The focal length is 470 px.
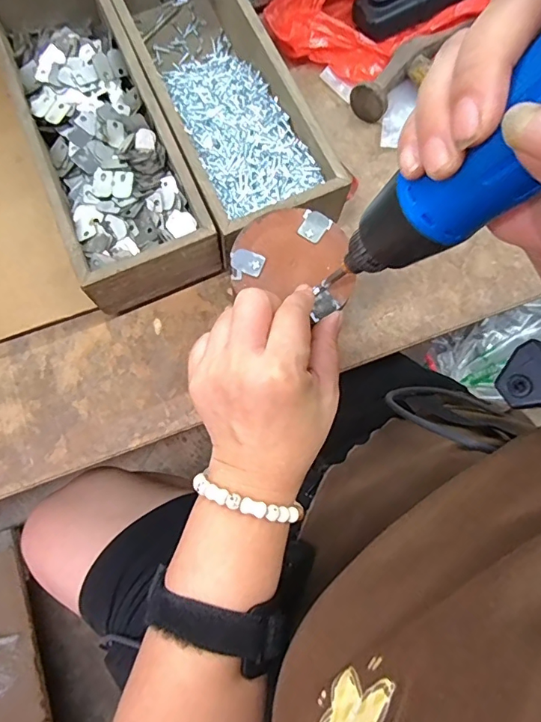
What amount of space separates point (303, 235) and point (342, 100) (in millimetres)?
221

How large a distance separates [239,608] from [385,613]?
8.2 centimetres

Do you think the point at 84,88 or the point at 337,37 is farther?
the point at 337,37

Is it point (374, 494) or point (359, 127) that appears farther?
point (359, 127)

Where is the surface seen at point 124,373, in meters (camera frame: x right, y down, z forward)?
(-0.119, 0.010, 0.374)

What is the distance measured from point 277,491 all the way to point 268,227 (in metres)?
0.161

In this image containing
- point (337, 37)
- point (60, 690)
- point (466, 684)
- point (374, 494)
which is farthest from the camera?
point (60, 690)

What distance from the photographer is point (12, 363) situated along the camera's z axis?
0.370 metres

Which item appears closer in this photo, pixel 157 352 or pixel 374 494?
pixel 374 494

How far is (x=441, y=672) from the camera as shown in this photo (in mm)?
138

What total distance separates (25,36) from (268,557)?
1.518 feet

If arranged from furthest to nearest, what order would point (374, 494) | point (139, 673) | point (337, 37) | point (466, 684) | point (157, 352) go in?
point (337, 37) > point (157, 352) > point (374, 494) > point (139, 673) > point (466, 684)

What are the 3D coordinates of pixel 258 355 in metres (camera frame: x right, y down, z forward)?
(-0.006, -0.003, 0.234)

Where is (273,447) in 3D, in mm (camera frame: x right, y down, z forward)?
(1, 45, 244)

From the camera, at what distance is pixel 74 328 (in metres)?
0.377

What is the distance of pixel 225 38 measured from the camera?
422mm

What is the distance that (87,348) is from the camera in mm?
376

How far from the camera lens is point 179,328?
0.384 m

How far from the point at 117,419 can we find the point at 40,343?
0.302 feet

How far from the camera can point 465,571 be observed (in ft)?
0.617

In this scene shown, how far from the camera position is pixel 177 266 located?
340 millimetres

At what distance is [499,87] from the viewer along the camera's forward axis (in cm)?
13.3

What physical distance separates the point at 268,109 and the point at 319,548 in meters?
0.334
